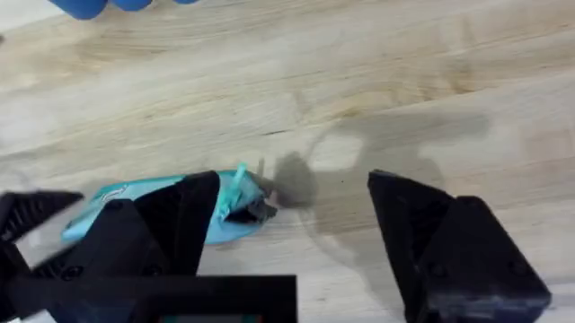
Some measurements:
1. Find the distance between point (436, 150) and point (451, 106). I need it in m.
Approx. 0.054 m
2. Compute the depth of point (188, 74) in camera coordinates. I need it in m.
Approx. 0.435 m
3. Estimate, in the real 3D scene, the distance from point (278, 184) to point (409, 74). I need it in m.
Approx. 0.205 m
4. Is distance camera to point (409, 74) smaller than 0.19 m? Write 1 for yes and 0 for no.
0
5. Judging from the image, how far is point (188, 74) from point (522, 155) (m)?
Approx. 0.414 m
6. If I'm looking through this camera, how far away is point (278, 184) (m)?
Approx. 0.410 m
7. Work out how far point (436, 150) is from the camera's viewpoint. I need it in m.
Approx. 0.380 m
